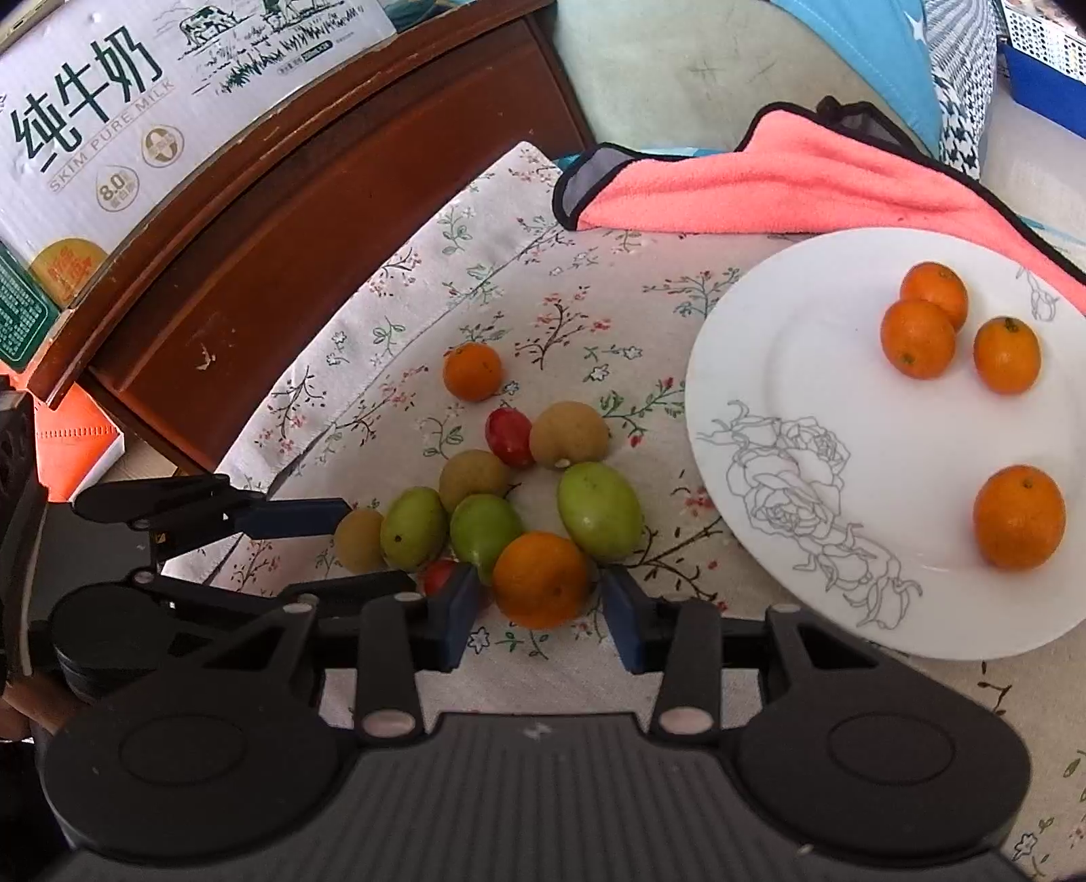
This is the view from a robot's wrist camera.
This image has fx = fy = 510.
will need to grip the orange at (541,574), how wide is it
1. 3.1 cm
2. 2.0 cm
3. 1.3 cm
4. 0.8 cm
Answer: 1.
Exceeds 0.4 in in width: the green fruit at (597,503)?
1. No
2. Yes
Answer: 2.
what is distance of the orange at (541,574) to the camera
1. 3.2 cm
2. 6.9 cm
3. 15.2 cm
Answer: 3.
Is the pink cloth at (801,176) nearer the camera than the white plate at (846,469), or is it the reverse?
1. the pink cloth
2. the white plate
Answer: 2.
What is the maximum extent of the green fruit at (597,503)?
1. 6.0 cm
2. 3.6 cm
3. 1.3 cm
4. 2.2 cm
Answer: 2.
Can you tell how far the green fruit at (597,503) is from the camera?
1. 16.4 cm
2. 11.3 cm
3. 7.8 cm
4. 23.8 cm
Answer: 1.
